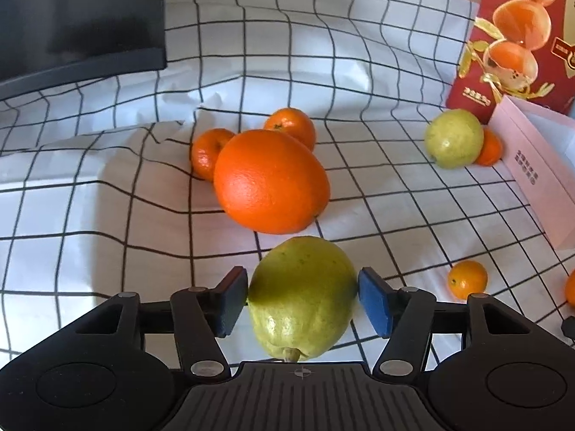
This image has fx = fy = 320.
quick one: does the tangerine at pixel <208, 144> move right or left to get to the big green pear-like fruit at pixel <303, 287>?
Right
Quick one: in the image, is the large deep-orange round fruit at pixel <270, 183> down or up from the big green pear-like fruit at pixel <303, 287>?
Up
compared to the big green pear-like fruit at pixel <303, 287>, is the large deep-orange round fruit at pixel <270, 183> closer to or farther from the camera?
Farther
Is the large deep-orange round fruit at pixel <270, 183> wider than 1in across?
Yes
To reach where the tangerine sits, must the big green pear-like fruit at pixel <303, 287> move closer to the camera or farther from the camera?
Farther
Please state whether the big green pear-like fruit at pixel <303, 287> is down or up from the tangerine in the image frame.
Down
